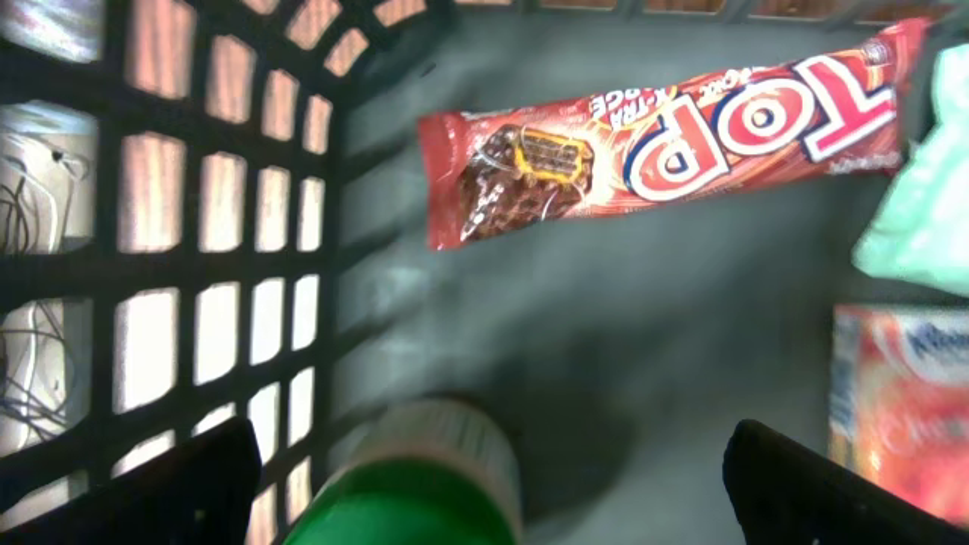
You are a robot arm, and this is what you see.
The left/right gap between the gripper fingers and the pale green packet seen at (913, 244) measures 152 millimeters right.
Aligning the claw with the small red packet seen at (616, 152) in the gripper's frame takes 48 millimeters right and 33 millimeters up.
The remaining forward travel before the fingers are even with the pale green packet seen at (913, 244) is 89 millimeters.
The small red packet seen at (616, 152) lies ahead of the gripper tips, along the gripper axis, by 112 millimeters.
